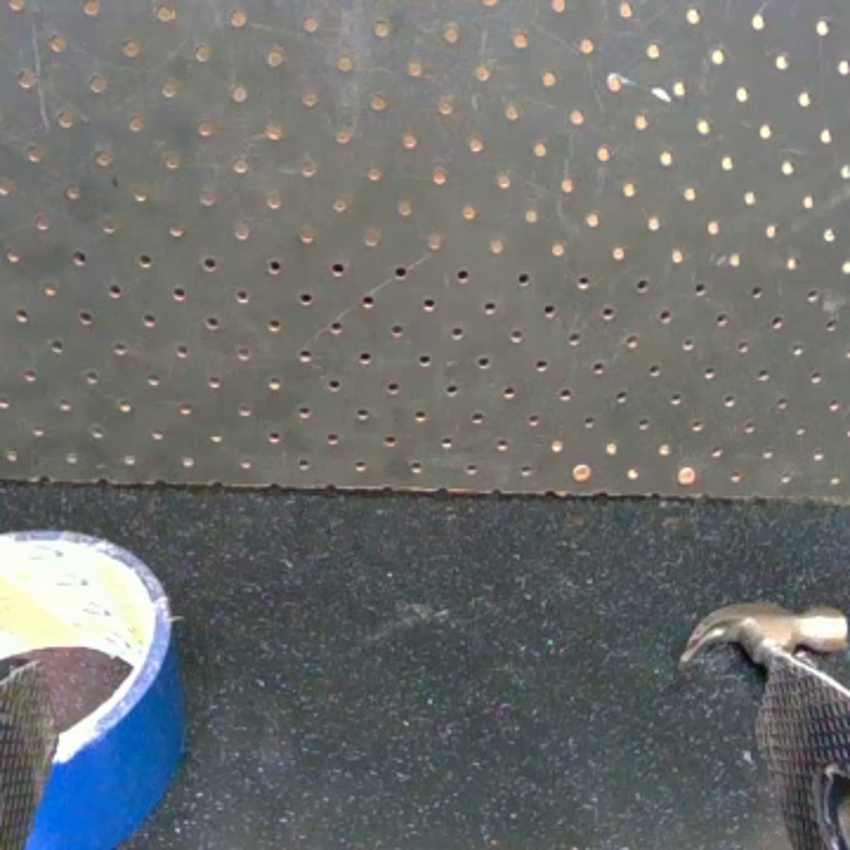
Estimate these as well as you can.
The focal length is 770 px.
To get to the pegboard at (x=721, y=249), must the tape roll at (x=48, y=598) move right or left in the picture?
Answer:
right
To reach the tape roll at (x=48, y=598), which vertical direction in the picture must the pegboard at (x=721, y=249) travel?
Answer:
down
